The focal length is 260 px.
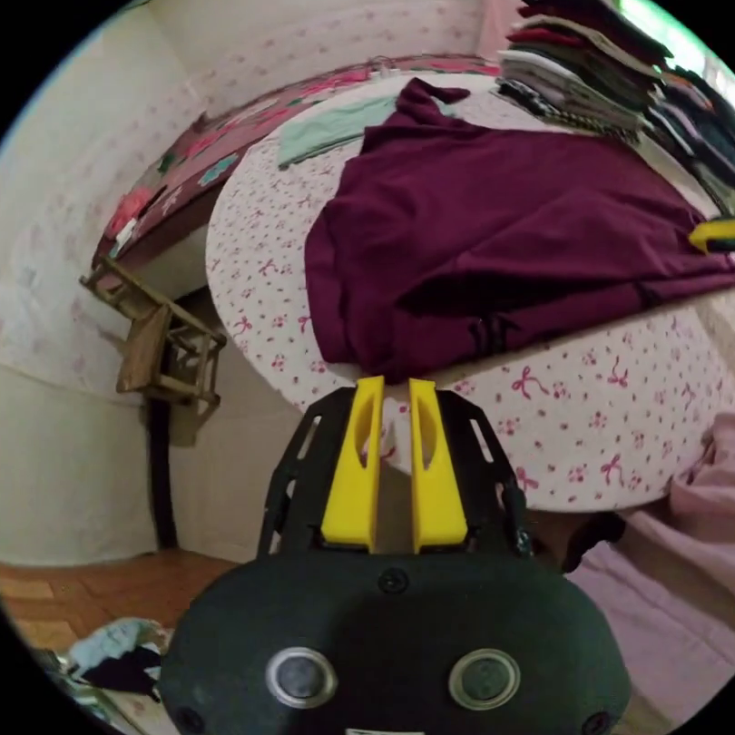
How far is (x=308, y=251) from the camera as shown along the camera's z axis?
240 millimetres

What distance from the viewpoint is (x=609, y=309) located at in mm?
159

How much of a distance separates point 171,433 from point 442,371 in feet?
5.267

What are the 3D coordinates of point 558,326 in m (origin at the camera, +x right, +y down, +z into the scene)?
(0.151, -0.035, 0.166)

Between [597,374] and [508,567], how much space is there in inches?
8.11

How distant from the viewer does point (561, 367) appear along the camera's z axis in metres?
0.171

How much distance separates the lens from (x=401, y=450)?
18.5 cm

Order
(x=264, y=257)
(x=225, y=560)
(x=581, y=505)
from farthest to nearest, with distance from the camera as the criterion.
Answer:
(x=225, y=560) > (x=264, y=257) > (x=581, y=505)

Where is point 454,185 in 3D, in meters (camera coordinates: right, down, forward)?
(0.094, -0.214, 0.244)

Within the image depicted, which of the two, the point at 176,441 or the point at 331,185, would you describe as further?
the point at 176,441

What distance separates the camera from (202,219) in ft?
2.575

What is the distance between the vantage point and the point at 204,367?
1.139 metres

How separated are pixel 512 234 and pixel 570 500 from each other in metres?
0.234

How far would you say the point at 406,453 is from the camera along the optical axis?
0.183 meters

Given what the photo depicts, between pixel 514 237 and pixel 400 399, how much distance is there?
18.0 cm

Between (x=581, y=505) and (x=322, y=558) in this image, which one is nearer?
(x=322, y=558)

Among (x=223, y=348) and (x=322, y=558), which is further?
(x=223, y=348)

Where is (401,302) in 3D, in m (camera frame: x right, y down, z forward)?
(0.026, -0.052, 0.198)

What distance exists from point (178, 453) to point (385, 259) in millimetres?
1533

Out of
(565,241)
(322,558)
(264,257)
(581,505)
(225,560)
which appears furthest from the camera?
(225,560)

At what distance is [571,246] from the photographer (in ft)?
0.581

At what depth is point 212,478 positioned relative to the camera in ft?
3.473

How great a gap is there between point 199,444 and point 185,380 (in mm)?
382
